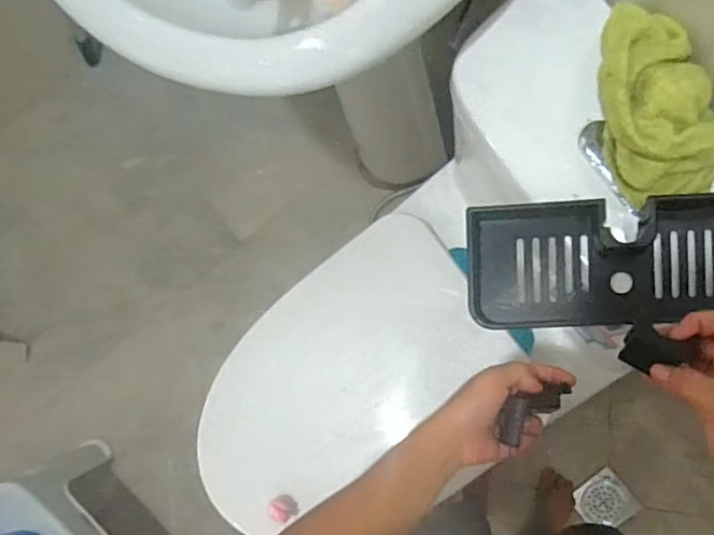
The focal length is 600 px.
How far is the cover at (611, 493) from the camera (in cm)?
126.8
